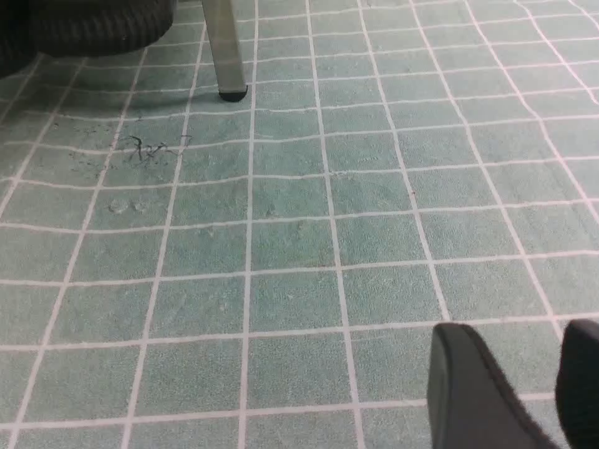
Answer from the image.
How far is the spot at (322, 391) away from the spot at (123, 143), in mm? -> About 251 millimeters
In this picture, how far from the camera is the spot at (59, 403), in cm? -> About 25.5 centimeters
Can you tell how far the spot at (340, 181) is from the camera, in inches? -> About 14.2 inches
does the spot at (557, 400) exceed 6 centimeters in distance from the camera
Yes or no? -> Yes
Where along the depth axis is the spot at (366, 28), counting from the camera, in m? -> About 0.519 meters
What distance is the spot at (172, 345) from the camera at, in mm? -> About 275 millimeters
